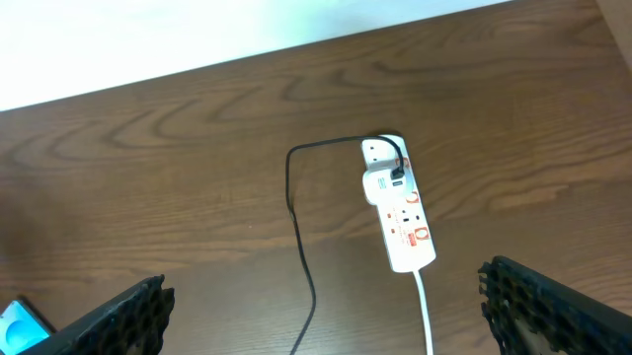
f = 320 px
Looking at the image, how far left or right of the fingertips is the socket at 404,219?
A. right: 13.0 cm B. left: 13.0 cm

A

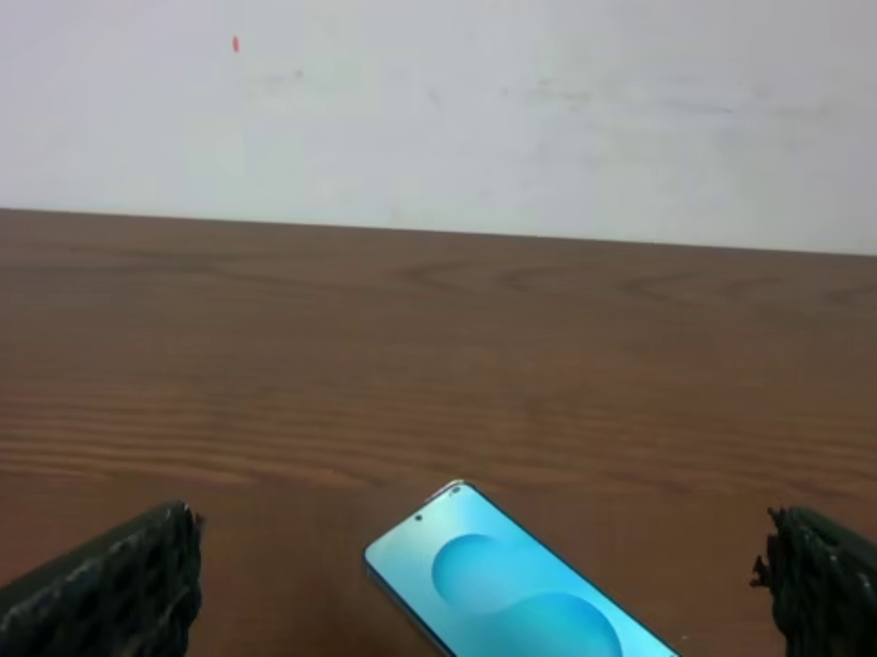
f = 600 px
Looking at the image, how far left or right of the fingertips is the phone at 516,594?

right: 1.5 cm

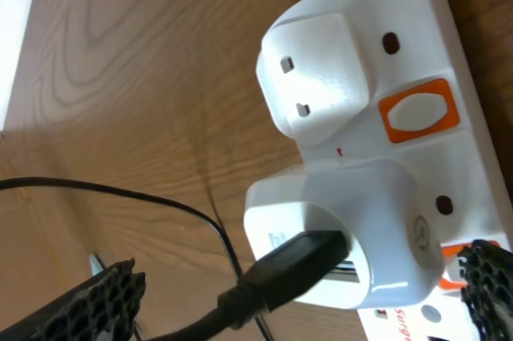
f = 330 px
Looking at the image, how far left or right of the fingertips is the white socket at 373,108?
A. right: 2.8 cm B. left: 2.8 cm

A

